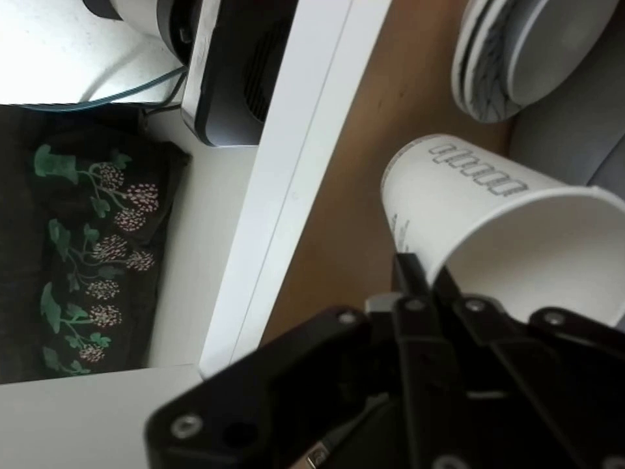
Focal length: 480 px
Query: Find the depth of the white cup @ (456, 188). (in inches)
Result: 6.6
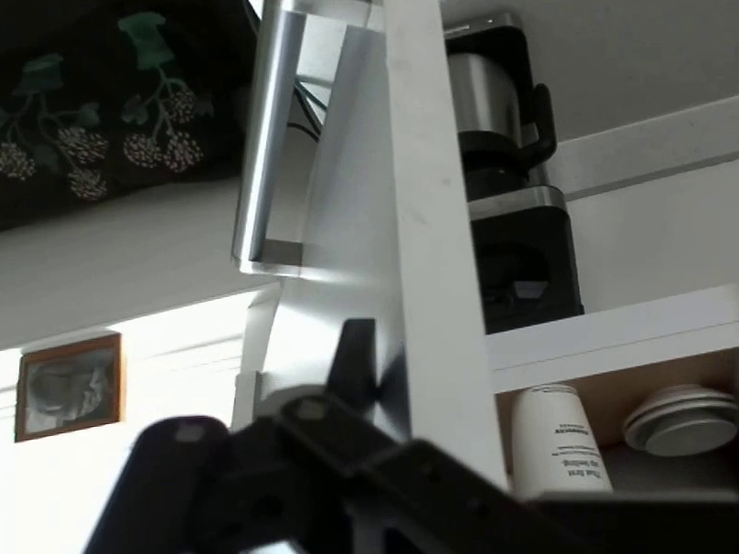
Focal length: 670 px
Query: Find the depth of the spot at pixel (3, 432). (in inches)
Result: 52.3
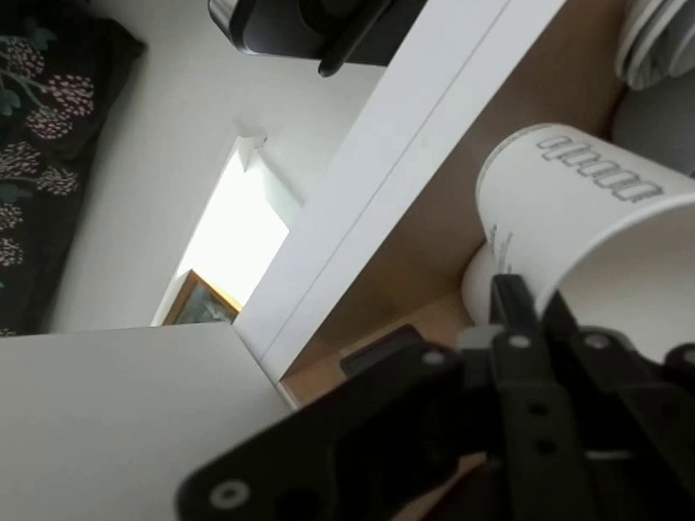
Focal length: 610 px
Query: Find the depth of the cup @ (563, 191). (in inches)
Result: 6.5
